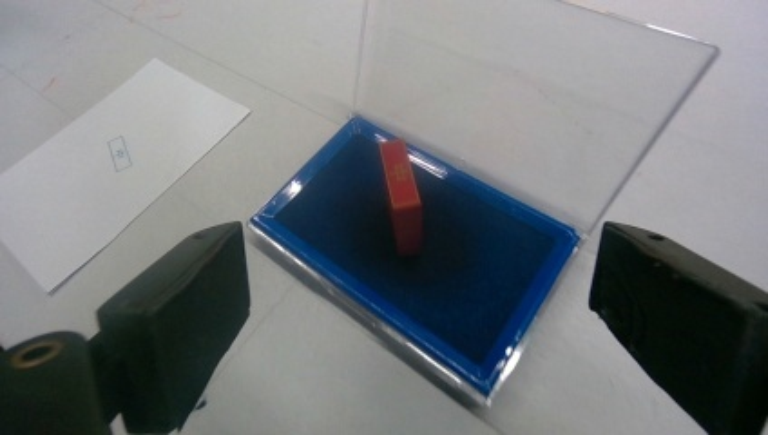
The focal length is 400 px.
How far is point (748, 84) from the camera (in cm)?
22.6
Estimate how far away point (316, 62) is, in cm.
27.3
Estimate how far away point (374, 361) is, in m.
0.17
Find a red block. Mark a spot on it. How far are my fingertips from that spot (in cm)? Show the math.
Where the fingertips would meet: pixel (414, 240), depth ≈ 11.2 cm
Red block: pixel (399, 171), depth ≈ 14.8 cm
Forward = object depth - fingertip depth = 14.8 - 11.2 = 3.6 cm
Right of the fingertips ≈ -0.3 cm
Down from the fingertips ≈ -2.4 cm
Total distance = √(forward² + right² + down²) = √(3.6² + (-0.3)² + (-2.4)²) = 4.3 cm
